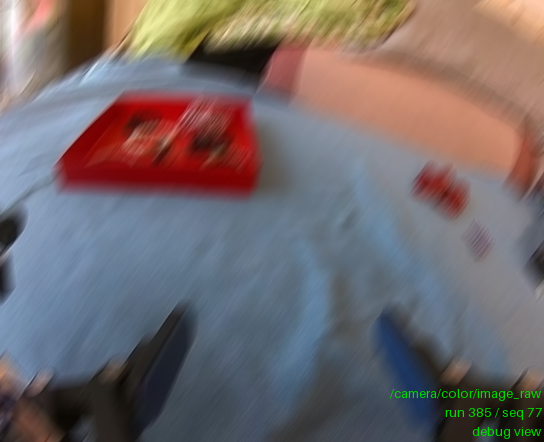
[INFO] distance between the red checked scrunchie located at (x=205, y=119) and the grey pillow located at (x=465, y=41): 69.4 cm
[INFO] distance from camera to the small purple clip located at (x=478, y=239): 32.5 cm
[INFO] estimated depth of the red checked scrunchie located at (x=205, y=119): 38.6 cm
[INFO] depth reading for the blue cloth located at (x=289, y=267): 24.1 cm
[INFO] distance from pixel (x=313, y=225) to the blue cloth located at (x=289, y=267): 7.0 cm
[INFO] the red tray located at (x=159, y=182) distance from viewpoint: 29.1 cm
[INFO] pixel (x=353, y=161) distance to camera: 43.7 cm
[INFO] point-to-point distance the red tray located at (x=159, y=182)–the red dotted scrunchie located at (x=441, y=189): 38.4 cm
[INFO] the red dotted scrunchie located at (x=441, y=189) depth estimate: 37.1 cm
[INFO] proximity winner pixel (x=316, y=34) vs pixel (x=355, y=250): Pixel (x=355, y=250)
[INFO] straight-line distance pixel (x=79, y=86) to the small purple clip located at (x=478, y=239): 88.9 cm
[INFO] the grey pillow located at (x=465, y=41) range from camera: 50.5 cm
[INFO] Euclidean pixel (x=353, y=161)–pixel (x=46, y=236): 42.9 cm
